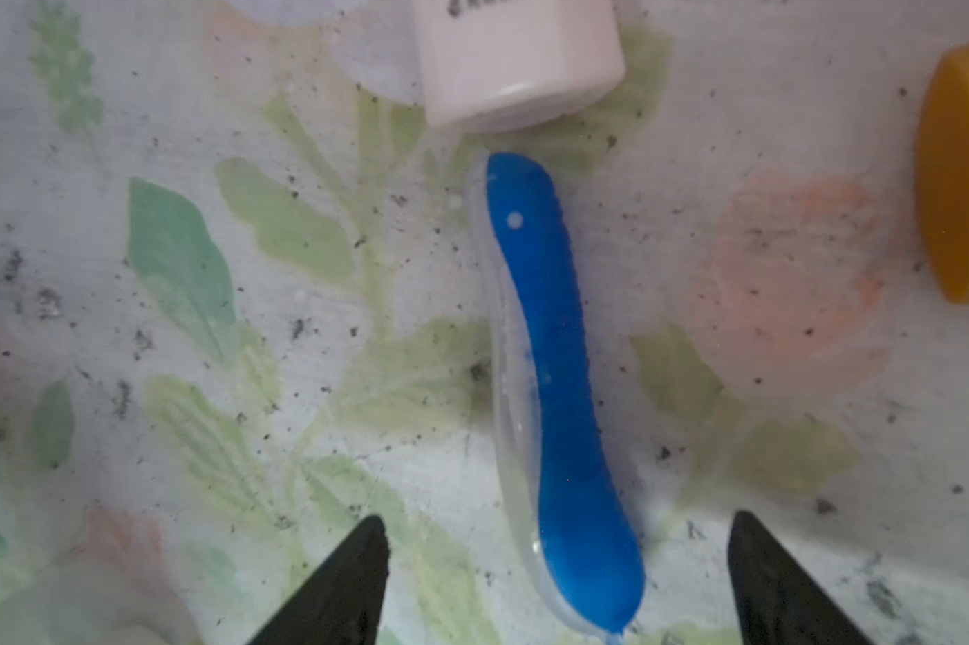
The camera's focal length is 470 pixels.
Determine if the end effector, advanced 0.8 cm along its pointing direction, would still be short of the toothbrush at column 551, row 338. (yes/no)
Yes
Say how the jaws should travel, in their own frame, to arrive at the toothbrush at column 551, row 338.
Left: 0.1 cm, up: 3.1 cm, forward: 1.9 cm
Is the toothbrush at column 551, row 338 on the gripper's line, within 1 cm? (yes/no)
No
